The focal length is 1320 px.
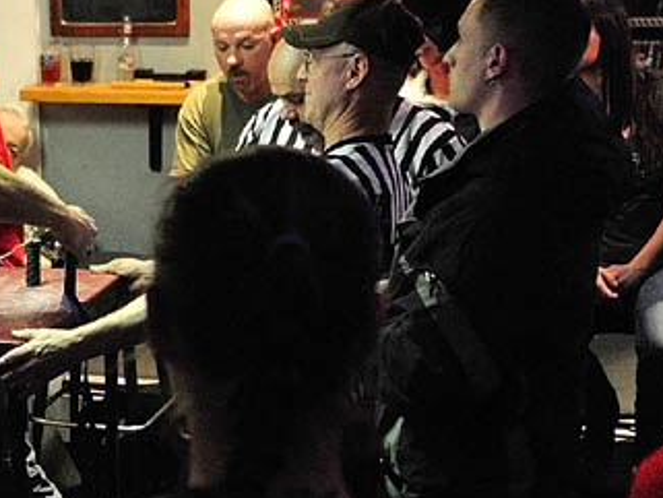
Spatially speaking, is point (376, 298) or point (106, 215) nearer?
point (376, 298)

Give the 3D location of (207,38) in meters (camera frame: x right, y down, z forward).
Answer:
(-0.55, -0.94, 5.83)

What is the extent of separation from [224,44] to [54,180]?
177 centimetres

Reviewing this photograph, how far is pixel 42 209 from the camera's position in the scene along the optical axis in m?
2.75

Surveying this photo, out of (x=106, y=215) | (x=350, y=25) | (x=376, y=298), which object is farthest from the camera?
(x=106, y=215)

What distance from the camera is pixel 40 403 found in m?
4.22

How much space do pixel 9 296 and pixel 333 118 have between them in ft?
2.79

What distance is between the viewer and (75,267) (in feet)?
9.69

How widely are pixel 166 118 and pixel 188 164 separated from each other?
118 centimetres

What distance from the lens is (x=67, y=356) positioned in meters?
2.65

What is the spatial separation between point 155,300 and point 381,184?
172cm

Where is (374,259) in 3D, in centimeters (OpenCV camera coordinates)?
(4, 1, 124)

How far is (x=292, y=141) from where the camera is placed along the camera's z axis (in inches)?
132

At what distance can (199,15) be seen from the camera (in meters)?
5.81

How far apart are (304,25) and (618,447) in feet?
8.52

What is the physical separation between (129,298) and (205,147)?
4.87 ft

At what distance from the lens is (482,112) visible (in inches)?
108

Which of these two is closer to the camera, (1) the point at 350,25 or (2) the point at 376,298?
(2) the point at 376,298

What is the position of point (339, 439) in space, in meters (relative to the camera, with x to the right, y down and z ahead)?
(0.01, 0.17, 1.21)

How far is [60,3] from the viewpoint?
5862mm

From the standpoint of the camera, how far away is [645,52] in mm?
5564

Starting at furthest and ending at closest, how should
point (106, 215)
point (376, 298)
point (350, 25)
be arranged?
point (106, 215)
point (350, 25)
point (376, 298)
